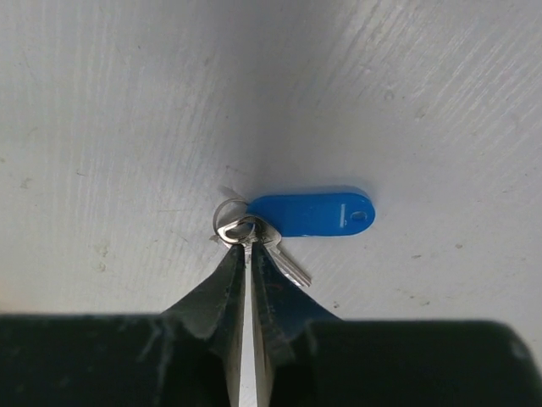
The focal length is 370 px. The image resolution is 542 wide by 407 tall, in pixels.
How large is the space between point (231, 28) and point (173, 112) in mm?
32

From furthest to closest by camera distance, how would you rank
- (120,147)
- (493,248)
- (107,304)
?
(107,304) → (493,248) → (120,147)

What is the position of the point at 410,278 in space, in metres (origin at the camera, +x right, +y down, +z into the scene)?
(0.061, 0.033, 0.164)

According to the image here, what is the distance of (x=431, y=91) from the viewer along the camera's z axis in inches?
4.34

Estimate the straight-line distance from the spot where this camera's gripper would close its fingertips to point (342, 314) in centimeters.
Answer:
6.7

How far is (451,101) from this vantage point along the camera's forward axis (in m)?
0.112

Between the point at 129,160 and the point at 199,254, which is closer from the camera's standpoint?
the point at 129,160

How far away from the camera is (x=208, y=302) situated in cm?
8.6

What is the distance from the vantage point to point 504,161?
0.124 m

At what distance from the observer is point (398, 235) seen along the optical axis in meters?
0.148

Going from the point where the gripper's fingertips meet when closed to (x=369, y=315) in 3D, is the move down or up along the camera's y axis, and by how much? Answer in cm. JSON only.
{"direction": "down", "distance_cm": 3.6}

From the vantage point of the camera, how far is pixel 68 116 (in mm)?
117

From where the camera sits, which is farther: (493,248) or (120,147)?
(493,248)

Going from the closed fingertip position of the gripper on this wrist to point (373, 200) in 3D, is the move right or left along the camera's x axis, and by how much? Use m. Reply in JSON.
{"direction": "right", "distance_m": 0.048}

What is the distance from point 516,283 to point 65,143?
0.191 m

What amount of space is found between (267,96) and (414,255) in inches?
3.61

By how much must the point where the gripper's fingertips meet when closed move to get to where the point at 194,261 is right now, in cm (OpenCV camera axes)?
(-2.5, 0.7, 1.3)

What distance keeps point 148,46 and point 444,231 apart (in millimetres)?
124

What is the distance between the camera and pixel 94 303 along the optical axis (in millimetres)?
185

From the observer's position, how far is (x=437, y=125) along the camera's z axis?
0.117m

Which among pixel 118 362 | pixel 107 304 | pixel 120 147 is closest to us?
pixel 118 362

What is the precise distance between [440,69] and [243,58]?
56 millimetres

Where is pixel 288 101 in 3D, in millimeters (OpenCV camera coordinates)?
(5, -31, 113)

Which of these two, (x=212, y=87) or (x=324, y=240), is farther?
(x=324, y=240)

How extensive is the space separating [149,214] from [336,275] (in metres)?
0.085

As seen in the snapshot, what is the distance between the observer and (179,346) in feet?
0.104

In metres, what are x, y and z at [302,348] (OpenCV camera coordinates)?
(0.003, 0.013, 0.032)
